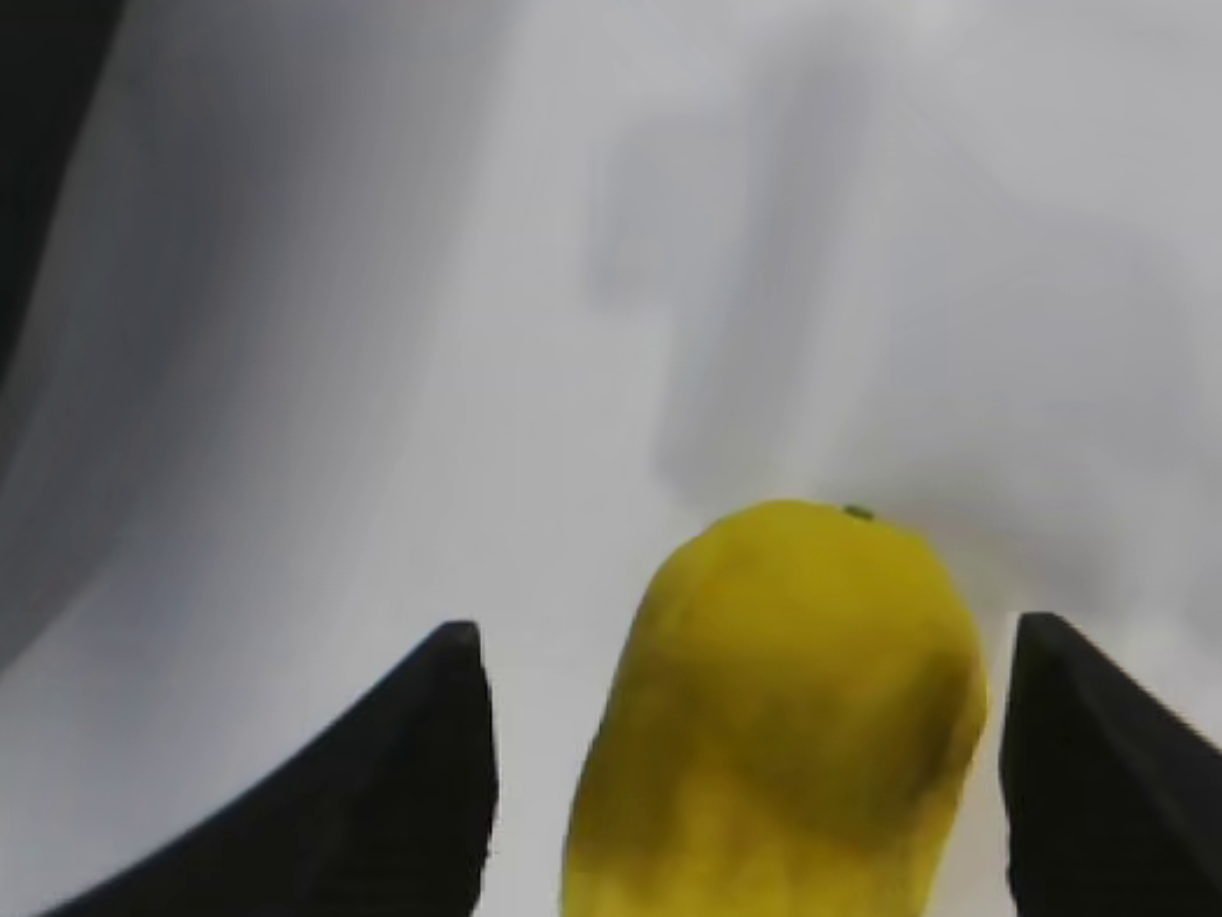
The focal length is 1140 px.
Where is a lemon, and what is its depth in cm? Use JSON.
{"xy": [780, 757], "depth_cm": 11.7}
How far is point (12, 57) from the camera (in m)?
0.211
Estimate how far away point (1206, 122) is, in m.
0.149
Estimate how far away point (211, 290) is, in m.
0.207
